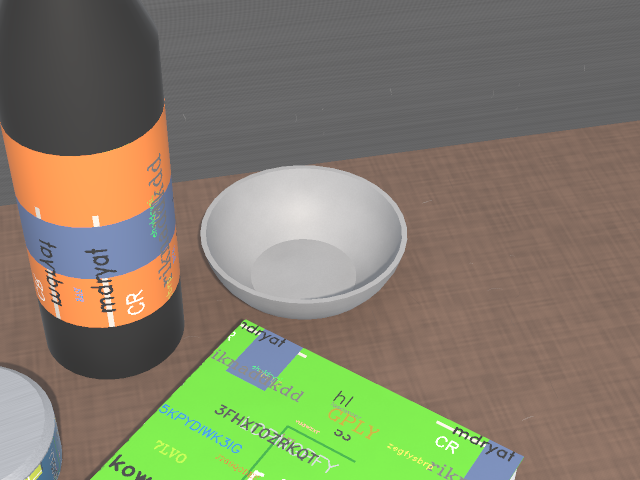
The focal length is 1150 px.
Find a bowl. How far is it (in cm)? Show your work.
Pixel: (303, 240)
Opposite edges: (201, 235), (404, 248)
Apparent size = √((404 − 201)² + (248 − 235)²) = 203 px
Physical size ≈ 11.2 cm
Distance = focal length × physical size ÷ apparent size = 1150 × 11.2 ÷ 203 = 63.4 cm
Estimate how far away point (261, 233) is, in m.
0.680
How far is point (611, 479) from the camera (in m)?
0.566
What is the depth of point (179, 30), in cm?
90.7
